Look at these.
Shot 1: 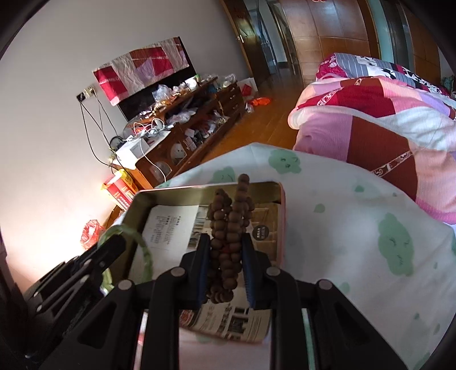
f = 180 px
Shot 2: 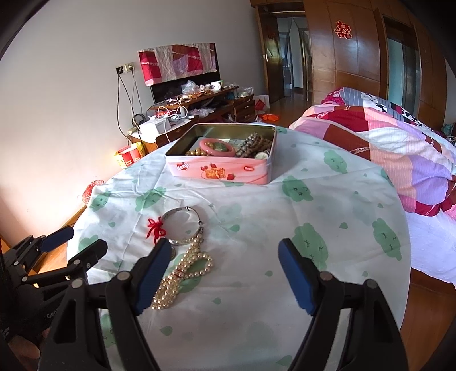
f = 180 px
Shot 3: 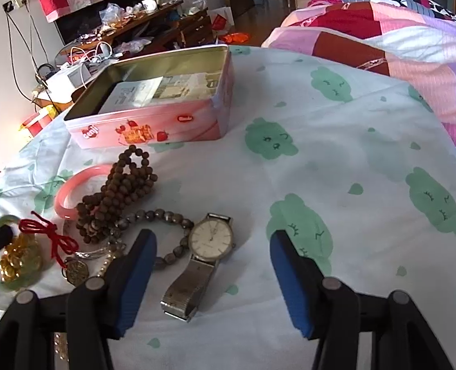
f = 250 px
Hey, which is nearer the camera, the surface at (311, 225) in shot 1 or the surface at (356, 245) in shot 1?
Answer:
the surface at (356, 245) in shot 1
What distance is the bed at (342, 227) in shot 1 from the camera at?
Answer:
14.6 centimeters
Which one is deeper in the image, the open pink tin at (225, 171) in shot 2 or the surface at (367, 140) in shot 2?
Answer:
the surface at (367, 140) in shot 2
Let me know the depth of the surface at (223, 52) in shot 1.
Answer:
184.0 centimeters
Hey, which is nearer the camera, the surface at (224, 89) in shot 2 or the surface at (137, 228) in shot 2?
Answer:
the surface at (137, 228) in shot 2
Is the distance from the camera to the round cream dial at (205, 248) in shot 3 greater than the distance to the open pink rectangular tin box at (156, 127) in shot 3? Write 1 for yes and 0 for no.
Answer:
0
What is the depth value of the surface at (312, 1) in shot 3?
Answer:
101.5 centimeters
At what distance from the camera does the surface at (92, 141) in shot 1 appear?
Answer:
103.1 centimeters
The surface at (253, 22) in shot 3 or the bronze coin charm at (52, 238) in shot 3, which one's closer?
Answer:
the bronze coin charm at (52, 238) in shot 3
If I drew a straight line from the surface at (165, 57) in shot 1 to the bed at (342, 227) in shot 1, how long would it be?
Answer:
173.7 centimeters
